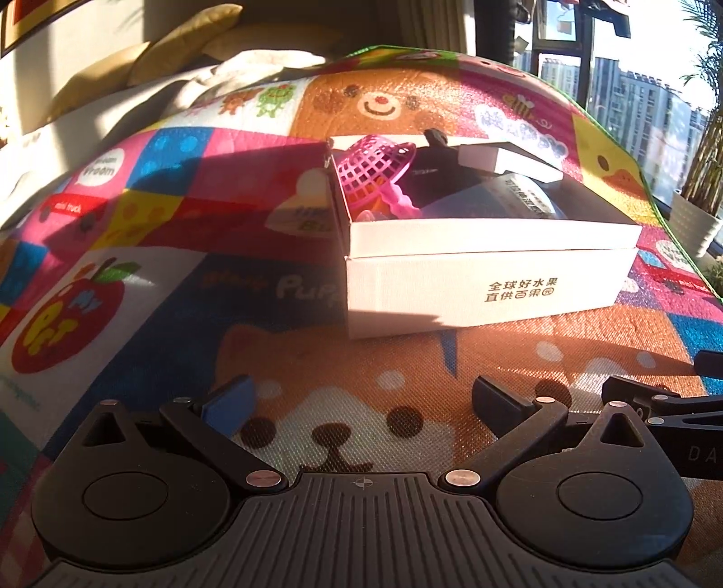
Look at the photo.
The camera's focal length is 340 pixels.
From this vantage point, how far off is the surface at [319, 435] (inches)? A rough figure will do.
Estimated at 5 inches.
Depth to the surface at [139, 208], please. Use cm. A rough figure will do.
The camera is 32 centimetres from the surface at [139, 208].
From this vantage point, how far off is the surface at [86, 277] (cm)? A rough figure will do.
I'd say 23 centimetres.
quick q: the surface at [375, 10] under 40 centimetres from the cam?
no
